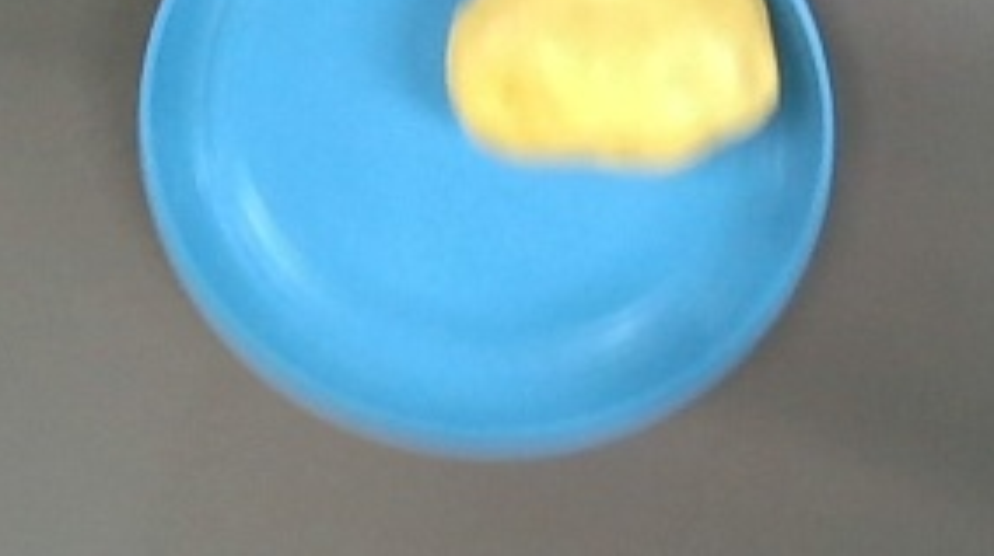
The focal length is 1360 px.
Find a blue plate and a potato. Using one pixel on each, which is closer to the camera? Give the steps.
Blue plate: pixel (453, 298), depth ≈ 42.0 cm
Potato: pixel (614, 54), depth ≈ 34.8 cm
Depths: 34.8 < 42.0
Closer to the camera: potato
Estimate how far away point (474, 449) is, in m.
0.443
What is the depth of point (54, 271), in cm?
42.3
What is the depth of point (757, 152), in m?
0.399
